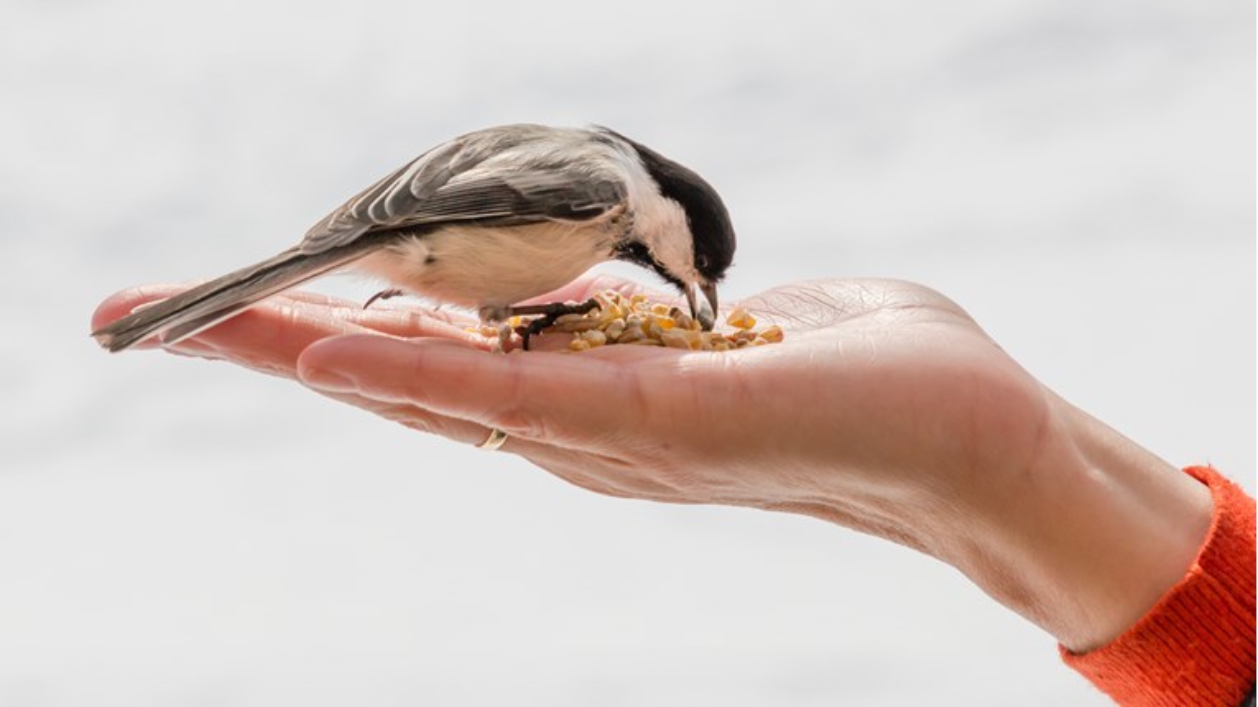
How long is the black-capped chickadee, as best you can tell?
4.9 inches.
